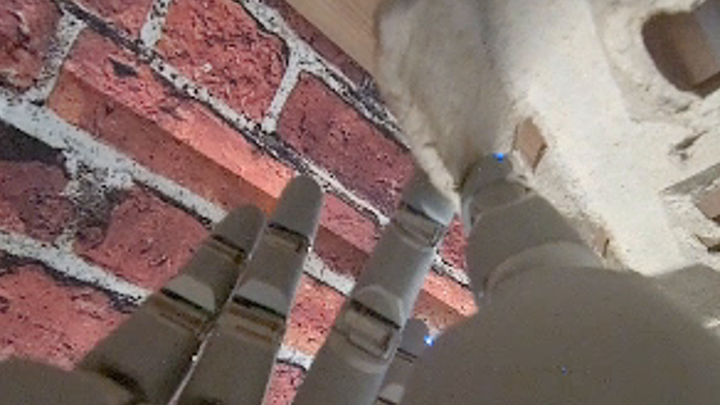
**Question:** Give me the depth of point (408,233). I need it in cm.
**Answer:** The camera is 13.3 centimeters from point (408,233).

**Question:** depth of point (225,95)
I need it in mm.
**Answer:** 407 millimeters or so.

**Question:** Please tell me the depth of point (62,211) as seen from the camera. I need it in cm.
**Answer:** I'd estimate 36.2 centimeters.

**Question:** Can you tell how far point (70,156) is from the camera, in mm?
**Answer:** It's about 365 millimeters away.

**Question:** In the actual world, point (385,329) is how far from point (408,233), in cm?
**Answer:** Somewhere around 2.3 centimeters.

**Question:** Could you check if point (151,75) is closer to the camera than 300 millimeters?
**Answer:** Nope.

